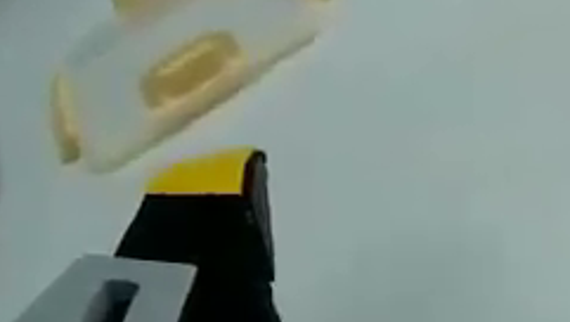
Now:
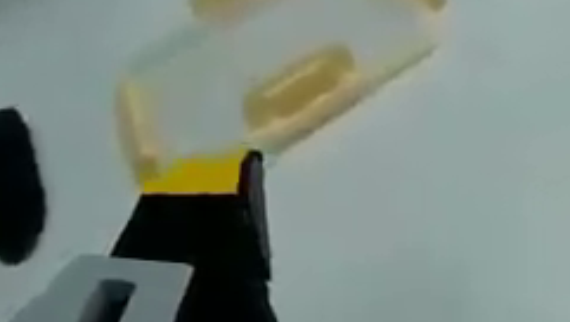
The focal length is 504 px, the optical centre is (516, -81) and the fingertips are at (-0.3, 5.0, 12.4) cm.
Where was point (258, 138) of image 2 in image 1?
[159, 118]
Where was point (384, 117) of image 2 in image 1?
[267, 98]
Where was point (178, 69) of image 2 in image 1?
[101, 61]
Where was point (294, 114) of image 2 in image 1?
[183, 96]
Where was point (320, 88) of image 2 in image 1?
[206, 74]
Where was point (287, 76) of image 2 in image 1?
[176, 62]
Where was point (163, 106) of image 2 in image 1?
[82, 92]
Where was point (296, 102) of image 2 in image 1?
[185, 86]
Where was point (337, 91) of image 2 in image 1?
[221, 76]
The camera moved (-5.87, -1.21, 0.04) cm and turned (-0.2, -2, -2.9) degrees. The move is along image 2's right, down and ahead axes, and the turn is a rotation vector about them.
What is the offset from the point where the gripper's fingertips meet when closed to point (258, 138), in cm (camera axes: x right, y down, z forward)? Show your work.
Match in image 1: (159, 118)
Lens distortion: too large to triangulate
Depth by eye: about 19.5 cm
Right of the camera: about -11.9 cm
Down from the camera: about 10.1 cm
Offset = (right, down, depth) - fingertips = (-11.9, 10.1, 19.5) - (-0.3, 5.0, 12.4) = (-11.6, 5.1, 7.1) cm
Would closing now pinch that exact spot? no
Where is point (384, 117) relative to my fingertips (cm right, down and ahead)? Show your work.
Match in image 1: (267, 98)
Lens distortion: too large to triangulate
Depth by eye: about 22.4 cm
Right of the camera: about -6.4 cm
Down from the camera: about 9.5 cm
Offset = (right, down, depth) - fingertips = (-6.4, 9.5, 22.4) - (-0.3, 5.0, 12.4) = (-6.1, 4.5, 10.0) cm
Would closing now pinch that exact spot? no
